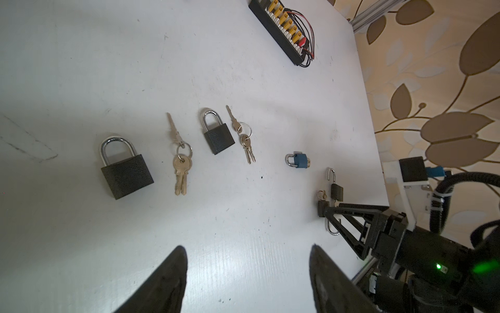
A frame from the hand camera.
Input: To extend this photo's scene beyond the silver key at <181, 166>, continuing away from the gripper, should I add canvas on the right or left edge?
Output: left
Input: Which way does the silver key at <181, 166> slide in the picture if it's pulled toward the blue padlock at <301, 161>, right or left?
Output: right
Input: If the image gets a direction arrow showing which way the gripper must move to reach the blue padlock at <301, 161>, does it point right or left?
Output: right
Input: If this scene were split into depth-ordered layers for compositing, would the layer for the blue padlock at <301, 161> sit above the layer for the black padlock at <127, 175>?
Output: no
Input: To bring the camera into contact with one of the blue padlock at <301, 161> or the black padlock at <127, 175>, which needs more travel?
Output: the blue padlock
